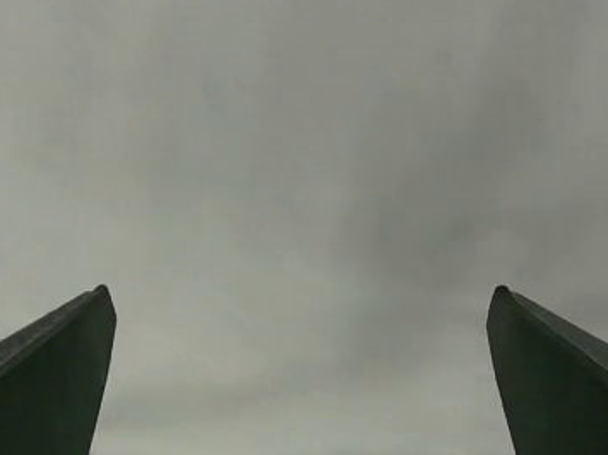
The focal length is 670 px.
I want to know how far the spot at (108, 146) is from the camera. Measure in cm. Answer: 25.5 cm
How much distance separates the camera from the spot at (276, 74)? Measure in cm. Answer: 23.7 cm
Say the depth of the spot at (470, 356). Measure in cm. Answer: 24.1 cm
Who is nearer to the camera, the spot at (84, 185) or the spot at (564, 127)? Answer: The spot at (564, 127)
